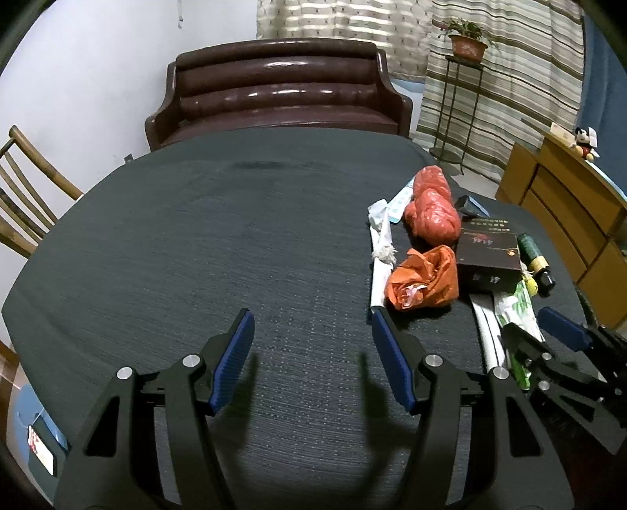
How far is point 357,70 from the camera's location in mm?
1553

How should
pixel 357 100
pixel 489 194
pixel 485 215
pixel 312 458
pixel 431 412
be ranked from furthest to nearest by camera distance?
pixel 357 100
pixel 489 194
pixel 485 215
pixel 312 458
pixel 431 412

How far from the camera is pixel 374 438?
0.098 meters

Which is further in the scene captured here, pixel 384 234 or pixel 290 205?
pixel 290 205

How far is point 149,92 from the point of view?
1267 millimetres

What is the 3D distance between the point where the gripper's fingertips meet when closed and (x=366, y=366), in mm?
44

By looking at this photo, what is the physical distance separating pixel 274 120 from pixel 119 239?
146.5 centimetres

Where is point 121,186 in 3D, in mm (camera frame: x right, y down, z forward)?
(-331, -116, 304)

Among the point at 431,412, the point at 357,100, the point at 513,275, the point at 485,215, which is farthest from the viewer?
the point at 357,100

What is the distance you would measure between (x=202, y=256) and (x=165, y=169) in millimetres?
249

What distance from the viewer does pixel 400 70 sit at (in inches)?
61.62

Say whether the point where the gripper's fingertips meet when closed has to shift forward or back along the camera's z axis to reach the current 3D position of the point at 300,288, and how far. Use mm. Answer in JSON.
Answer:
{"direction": "forward", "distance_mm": 41}

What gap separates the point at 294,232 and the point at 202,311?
0.344 feet

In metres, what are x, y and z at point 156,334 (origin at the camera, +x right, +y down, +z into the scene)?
(-0.111, 0.056, 0.137)

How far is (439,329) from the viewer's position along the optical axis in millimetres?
146

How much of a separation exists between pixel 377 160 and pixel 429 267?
0.281 meters

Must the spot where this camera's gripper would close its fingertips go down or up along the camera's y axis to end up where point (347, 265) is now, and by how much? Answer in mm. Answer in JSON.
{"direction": "up", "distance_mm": 26}

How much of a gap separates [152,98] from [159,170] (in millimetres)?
1826

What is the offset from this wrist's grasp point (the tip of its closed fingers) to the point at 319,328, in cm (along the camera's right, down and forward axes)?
(0.3, 1.2, 1.9)

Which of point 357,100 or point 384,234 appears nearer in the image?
point 384,234

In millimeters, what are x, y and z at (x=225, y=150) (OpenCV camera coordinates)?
(-162, -187, 389)

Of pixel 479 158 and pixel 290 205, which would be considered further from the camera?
pixel 479 158

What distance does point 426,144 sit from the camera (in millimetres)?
1836

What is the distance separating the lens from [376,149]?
0.404 m

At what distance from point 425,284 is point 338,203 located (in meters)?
0.135

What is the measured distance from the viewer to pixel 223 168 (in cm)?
30.3

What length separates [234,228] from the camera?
21.7cm
